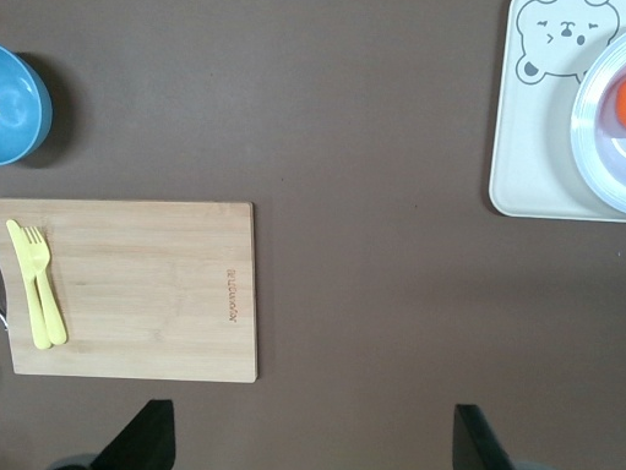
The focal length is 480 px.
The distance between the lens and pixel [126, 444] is 12 centimeters.
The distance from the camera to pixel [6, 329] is 66 centimeters.
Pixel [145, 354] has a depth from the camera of 64 centimeters.
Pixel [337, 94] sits 57 centimeters from the camera.
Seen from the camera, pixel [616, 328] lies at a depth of 58 centimeters.
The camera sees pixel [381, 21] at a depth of 55 centimeters.
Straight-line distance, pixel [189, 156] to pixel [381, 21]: 28 centimeters.
